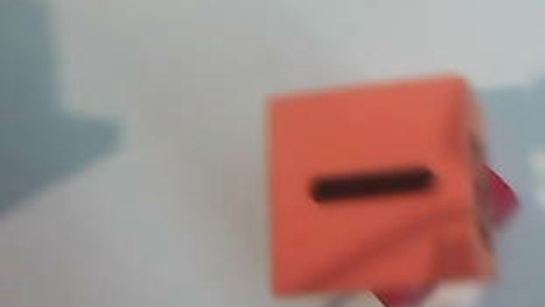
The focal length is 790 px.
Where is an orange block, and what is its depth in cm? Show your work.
Pixel: (375, 183)
Endpoints: (367, 85), (385, 288)
Size in pixels = √((385 − 367)² + (288 − 85)²) = 204 px
Physical size ≈ 4.7 cm
Depth = focal length × physical size ÷ size in pixels = 790 × 4.7 ÷ 204 = 18.2 cm
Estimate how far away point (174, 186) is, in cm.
30.7
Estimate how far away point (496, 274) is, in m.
0.270
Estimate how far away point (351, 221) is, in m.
0.185
